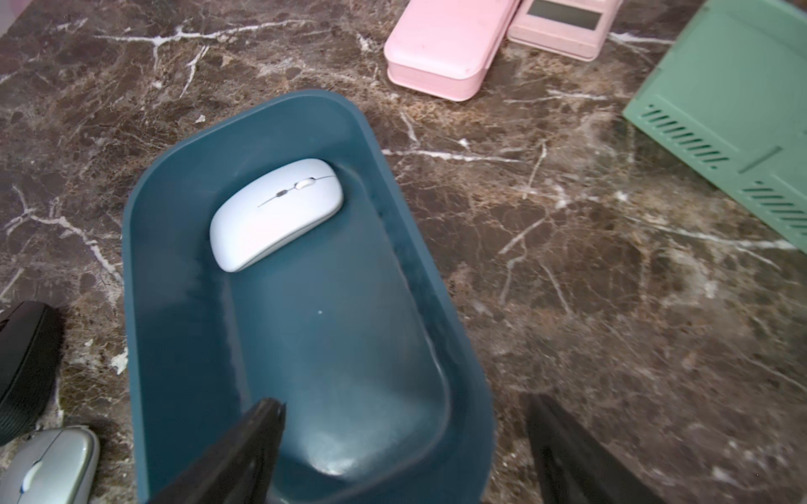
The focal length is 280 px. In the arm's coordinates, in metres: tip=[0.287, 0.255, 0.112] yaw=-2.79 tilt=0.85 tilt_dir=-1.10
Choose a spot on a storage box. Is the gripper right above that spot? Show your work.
Storage box: pixel (133, 305)
Going straight down, the gripper lands at: (421, 395)
Error right in the image: about -0.158 m
Error up in the image: about 0.044 m
Image right, in the arm's axes = (cos(yaw), sin(yaw)) = (cos(-2.79), sin(-2.79)) = (-0.939, -0.344)
Image up, in the arm's axes = (-sin(yaw), cos(yaw)) = (0.344, -0.939)
Move = error right * image right + error up * image up = -0.158 * (-0.939, -0.344) + 0.044 * (0.344, -0.939) = (0.163, 0.013) m
New position = tip + move = (0.287, 0.255) + (0.163, 0.013) = (0.450, 0.268) m
Length of the move = sqrt(0.163^2 + 0.013^2) = 0.164 m
Lined up (within 0.02 m)? 0.164 >= 0.02, so no
